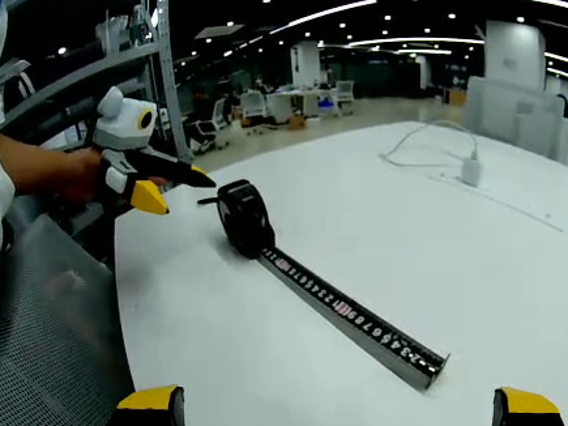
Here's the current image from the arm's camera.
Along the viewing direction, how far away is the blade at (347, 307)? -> approx. 22.8 centimeters
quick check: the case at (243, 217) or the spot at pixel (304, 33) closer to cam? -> the case at (243, 217)
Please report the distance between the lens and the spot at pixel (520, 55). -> approx. 236.7 centimeters
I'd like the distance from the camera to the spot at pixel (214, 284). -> approx. 29.7 centimeters
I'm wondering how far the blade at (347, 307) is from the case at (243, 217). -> approx. 16.2 centimeters
